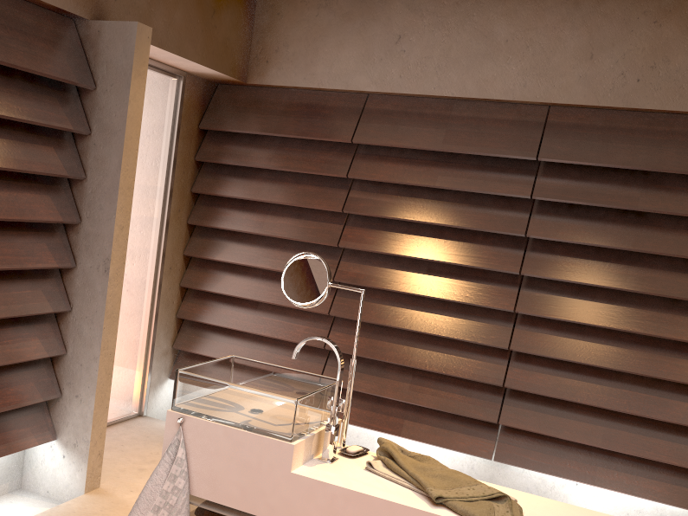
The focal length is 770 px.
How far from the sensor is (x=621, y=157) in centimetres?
366

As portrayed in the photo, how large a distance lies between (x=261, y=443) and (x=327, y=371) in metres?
2.09

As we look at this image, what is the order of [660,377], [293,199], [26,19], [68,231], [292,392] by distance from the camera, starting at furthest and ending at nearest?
[293,199]
[660,377]
[68,231]
[26,19]
[292,392]

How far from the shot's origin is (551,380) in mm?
3807

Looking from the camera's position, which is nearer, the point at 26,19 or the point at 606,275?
the point at 26,19

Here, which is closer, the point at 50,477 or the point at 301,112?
the point at 50,477

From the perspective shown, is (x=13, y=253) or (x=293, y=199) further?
(x=293, y=199)

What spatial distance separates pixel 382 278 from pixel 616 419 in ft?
4.39

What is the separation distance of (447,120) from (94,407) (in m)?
2.25

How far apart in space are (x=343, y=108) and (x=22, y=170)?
191cm

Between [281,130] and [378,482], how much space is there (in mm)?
2591

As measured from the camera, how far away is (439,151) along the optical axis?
3.98 meters

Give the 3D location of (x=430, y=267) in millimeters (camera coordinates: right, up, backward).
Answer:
(456, -52, -4072)

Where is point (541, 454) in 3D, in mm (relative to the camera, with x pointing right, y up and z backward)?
(973, -972, -3831)

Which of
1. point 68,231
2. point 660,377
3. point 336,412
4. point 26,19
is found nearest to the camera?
point 336,412

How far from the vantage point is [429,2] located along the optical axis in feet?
13.3

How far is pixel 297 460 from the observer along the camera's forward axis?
7.08 feet

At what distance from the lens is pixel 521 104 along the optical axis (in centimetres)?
397

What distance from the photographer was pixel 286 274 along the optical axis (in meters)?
2.51

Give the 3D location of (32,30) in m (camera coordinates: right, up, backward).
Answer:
(-1.21, 0.89, -2.95)

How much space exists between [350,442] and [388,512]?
2.37 metres

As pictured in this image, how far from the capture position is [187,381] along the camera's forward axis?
2.26m

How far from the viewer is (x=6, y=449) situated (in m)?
3.03
